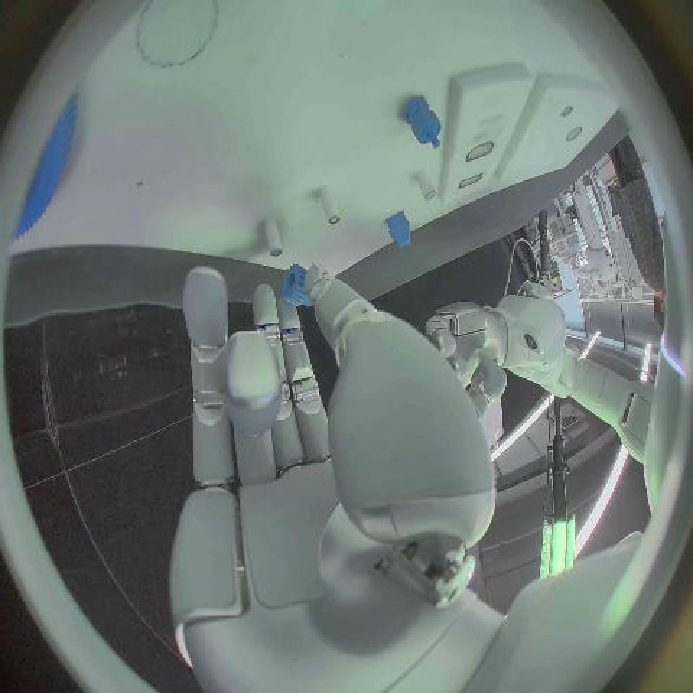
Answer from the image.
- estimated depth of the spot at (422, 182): 0.120 meters.
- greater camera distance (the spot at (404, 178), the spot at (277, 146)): The spot at (404, 178).
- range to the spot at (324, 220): 0.142 meters.
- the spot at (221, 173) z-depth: 0.067 meters.
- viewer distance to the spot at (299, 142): 0.071 meters.
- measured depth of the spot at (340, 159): 0.090 meters.
